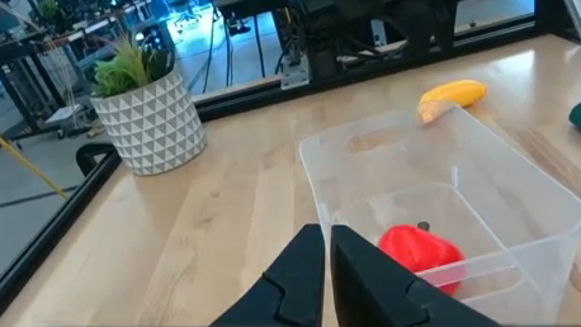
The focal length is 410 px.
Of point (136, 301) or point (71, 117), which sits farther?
point (71, 117)

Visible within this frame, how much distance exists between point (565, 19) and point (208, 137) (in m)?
0.562

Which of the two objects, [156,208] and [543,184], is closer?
[543,184]

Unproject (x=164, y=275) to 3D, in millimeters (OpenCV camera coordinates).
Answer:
(-117, 104, 378)

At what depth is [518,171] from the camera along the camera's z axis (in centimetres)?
26.0

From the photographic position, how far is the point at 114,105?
52.8cm

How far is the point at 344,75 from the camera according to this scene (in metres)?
0.676

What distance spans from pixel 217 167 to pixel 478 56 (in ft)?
1.419

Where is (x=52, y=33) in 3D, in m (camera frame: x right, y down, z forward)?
(-2.047, -1.117, 3.542)

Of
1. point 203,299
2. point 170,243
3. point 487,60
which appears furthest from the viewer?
point 487,60

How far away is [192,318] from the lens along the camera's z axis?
1.055 ft

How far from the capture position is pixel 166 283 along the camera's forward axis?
1.207 feet

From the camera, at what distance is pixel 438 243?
23.9 cm

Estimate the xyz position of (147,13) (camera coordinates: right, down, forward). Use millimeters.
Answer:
(-1449, -1523, 4196)

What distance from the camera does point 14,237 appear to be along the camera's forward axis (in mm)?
2290

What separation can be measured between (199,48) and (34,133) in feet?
5.828

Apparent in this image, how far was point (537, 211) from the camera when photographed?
24.8 cm

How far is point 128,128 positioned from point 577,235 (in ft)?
1.645

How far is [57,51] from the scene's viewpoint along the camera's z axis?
358.5 cm

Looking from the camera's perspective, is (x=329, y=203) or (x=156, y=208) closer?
(x=329, y=203)

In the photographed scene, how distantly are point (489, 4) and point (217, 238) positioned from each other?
75.9 cm

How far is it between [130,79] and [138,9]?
410.0 cm

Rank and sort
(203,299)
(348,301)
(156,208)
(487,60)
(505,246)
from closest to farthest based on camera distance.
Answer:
(348,301), (505,246), (203,299), (156,208), (487,60)
